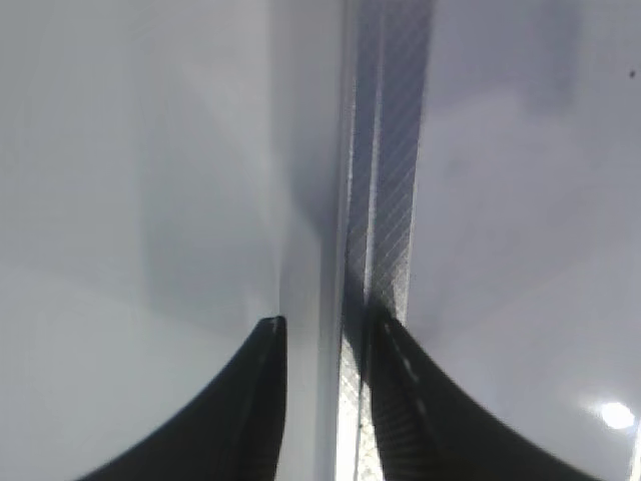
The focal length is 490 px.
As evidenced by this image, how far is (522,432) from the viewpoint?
149mm

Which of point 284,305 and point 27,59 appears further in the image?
point 284,305

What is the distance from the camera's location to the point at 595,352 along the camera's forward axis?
14.6cm

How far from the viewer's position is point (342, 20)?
0.12m

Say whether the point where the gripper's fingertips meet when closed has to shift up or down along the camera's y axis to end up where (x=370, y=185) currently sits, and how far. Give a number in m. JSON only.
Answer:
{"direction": "up", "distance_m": 0.041}

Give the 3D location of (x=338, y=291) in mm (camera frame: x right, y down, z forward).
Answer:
(4, 17, 126)

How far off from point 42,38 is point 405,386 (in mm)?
105

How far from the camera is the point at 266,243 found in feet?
0.42

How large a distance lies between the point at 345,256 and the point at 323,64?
0.152ft

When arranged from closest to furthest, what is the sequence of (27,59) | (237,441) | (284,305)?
(237,441) < (27,59) < (284,305)

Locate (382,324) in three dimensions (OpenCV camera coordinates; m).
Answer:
(0.014, 0.023, 0.111)

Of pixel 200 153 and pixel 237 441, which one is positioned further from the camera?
pixel 200 153

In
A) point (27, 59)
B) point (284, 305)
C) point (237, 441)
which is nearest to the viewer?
point (237, 441)

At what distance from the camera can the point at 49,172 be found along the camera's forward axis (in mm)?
118

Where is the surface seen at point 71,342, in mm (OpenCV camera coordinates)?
(-65, 31, 130)

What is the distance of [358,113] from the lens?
114mm

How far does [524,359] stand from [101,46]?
0.448 ft

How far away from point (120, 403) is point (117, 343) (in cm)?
1.8

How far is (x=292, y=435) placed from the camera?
14.5cm

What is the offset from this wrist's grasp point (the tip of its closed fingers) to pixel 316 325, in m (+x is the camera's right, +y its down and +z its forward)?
(-0.003, -0.004, 0.013)

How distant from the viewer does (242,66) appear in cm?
11.6

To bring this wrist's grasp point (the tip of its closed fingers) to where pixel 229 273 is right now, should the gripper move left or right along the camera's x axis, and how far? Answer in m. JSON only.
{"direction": "left", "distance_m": 0.026}

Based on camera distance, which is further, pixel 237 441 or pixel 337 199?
pixel 337 199

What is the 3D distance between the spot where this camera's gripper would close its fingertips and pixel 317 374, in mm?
20

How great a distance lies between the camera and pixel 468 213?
0.13m

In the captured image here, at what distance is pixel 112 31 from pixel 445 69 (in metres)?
0.08

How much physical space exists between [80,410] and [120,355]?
20 millimetres
